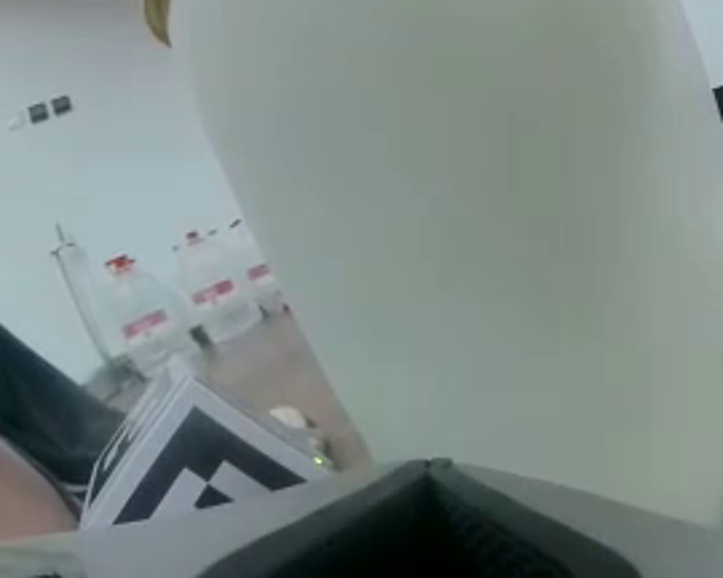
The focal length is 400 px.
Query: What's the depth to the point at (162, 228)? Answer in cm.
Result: roughly 207.8 cm
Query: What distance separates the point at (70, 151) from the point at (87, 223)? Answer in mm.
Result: roughly 402 mm
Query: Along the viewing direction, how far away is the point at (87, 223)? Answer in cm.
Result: roughly 192.3 cm
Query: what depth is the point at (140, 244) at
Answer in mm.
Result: roughly 2032 mm
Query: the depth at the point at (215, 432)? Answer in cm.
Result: roughly 12.2 cm
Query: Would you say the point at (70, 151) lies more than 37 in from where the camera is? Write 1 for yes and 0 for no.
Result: 1
